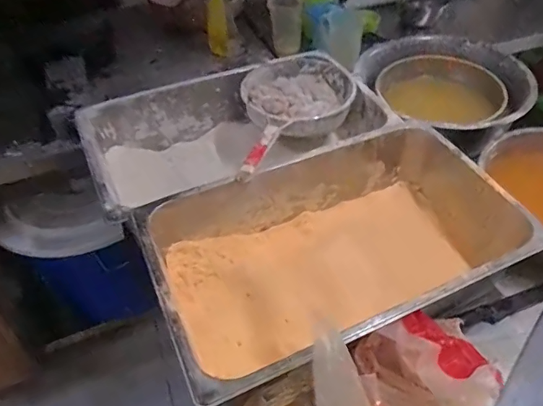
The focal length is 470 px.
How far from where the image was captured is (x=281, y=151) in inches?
35.26

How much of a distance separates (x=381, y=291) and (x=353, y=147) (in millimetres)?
248

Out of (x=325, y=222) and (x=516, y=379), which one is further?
(x=325, y=222)

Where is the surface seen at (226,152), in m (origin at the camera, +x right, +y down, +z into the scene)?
(-0.098, -0.113, 1.059)

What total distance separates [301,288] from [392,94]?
0.597m

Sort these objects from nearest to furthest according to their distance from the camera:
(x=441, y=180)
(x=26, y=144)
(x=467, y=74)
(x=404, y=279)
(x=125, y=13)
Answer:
(x=404, y=279)
(x=441, y=180)
(x=26, y=144)
(x=467, y=74)
(x=125, y=13)

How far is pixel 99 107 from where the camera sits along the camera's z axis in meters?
0.905

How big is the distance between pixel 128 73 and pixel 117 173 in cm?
34.1

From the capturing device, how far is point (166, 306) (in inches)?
23.32

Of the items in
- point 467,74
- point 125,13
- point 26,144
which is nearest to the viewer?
point 26,144

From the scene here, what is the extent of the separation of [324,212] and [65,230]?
0.647 meters

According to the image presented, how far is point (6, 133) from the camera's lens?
0.987m

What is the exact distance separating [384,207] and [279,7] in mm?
696

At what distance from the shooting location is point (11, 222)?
1.173m

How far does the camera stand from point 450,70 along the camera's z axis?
109.0 centimetres

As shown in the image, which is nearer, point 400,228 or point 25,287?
point 400,228

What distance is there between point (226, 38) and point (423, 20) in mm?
562

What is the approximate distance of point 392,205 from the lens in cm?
78.0

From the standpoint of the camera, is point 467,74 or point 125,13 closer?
point 467,74

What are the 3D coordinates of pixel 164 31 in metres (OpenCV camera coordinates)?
(-0.274, -0.445, 1.245)

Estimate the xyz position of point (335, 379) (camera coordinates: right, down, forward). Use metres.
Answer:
(0.061, 0.166, 0.445)

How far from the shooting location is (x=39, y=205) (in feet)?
3.880

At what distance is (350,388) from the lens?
44.4cm
